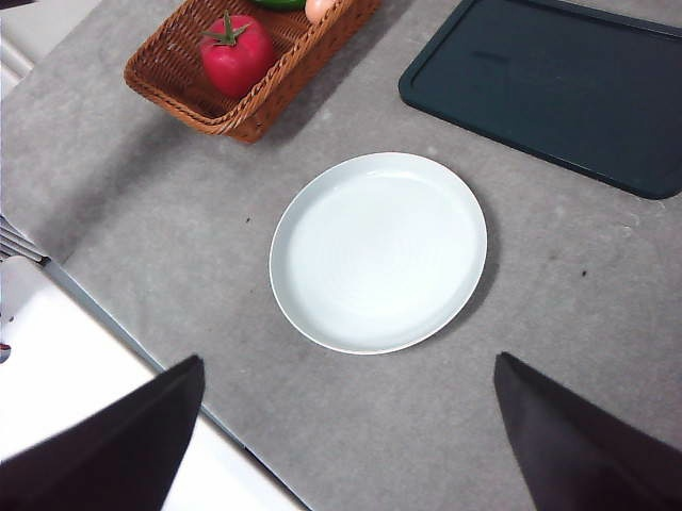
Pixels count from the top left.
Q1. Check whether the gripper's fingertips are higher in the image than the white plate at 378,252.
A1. no

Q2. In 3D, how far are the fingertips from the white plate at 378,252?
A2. ~29.2 cm

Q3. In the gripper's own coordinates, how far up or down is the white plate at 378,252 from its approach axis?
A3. down: 7.6 cm

